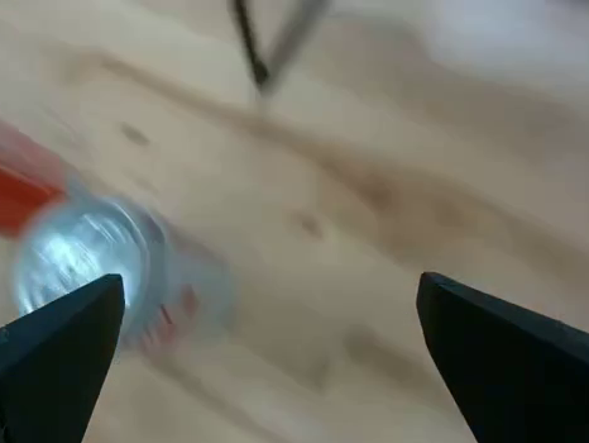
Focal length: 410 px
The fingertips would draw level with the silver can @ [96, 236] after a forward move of 40 mm.
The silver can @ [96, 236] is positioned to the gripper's left.
